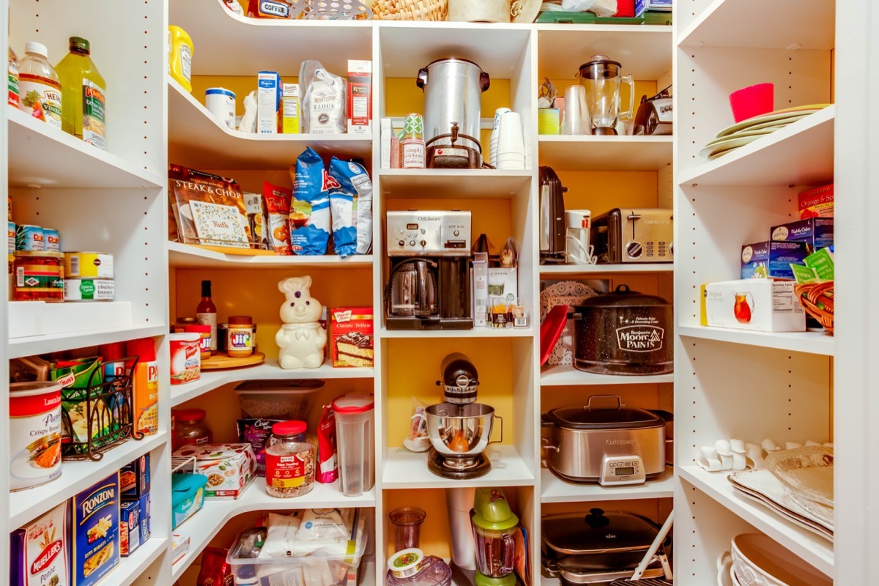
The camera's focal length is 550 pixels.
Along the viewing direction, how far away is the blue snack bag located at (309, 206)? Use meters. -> 1.60m
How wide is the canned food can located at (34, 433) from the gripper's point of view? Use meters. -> 0.09m
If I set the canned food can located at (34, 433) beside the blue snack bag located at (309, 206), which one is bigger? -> The blue snack bag
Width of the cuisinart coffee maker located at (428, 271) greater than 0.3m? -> No
